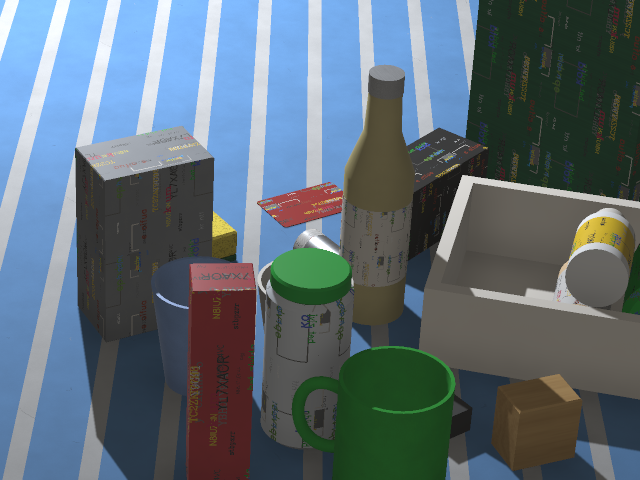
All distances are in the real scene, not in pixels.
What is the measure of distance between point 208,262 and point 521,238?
335 millimetres

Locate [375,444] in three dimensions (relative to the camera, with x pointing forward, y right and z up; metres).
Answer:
(1.470, 0.041, -0.152)

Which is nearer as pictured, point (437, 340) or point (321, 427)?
point (321, 427)

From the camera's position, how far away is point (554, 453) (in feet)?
5.141

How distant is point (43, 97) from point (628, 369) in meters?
0.735

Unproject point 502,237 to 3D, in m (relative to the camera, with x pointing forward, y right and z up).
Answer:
(1.822, 0.168, 0.002)

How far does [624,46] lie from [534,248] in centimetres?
20.5

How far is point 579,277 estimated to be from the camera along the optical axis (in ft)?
5.389

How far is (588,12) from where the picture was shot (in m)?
1.767

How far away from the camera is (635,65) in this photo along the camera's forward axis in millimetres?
1751

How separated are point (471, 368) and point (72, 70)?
2.168ft

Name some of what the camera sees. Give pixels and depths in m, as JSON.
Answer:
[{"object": "bottle", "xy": [601, 258], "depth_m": 1.632}, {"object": "jar", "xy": [305, 340], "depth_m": 1.510}]

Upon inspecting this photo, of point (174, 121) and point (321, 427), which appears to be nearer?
point (321, 427)

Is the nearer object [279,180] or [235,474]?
[235,474]

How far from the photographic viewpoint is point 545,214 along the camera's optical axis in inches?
70.86

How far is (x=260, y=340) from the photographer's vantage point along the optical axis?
1.699 meters

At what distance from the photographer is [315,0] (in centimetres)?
230.3

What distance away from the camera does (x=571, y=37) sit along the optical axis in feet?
5.874
